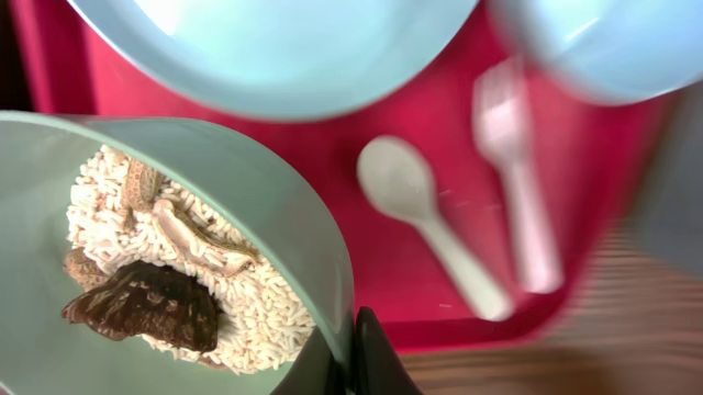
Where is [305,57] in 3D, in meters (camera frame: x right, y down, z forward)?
(-0.023, -0.068, 0.173)

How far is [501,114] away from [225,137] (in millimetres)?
157

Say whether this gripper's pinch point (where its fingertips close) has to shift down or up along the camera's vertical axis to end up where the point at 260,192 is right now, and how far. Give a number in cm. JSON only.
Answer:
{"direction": "up", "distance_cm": 3.5}

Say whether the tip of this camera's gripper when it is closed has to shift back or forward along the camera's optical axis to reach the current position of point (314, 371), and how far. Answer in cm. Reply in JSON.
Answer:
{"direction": "back", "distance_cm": 3.4}

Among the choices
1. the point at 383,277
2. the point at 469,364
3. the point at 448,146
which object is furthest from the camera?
the point at 469,364

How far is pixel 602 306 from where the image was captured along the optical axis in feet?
0.928

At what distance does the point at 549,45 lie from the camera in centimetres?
19.3

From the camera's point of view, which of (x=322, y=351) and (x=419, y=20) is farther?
(x=419, y=20)

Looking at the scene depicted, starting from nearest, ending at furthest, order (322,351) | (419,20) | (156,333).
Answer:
1. (322,351)
2. (156,333)
3. (419,20)

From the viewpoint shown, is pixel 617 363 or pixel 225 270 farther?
pixel 617 363

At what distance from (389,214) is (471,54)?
0.096 meters

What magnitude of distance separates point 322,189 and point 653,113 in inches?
8.29

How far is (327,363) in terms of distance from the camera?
0.064 m

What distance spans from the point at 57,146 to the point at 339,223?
135 millimetres

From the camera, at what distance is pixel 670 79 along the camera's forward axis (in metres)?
0.164

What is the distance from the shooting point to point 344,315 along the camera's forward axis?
81 mm

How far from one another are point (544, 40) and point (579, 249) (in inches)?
5.35

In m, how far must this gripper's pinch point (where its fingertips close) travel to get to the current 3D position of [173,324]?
0.063

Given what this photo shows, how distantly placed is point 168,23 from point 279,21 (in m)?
0.049

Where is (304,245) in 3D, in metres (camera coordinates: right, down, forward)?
(-0.011, 0.011, 0.082)

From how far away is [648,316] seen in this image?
298 mm

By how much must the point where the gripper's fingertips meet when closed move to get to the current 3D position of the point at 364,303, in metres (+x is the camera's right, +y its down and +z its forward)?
(0.008, 0.034, 0.136)

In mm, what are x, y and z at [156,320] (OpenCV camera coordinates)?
(-64, 40, 116)

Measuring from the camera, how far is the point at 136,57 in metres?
0.146

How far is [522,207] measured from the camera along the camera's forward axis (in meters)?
0.219

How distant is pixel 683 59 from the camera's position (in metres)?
0.165

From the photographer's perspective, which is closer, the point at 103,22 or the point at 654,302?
the point at 103,22
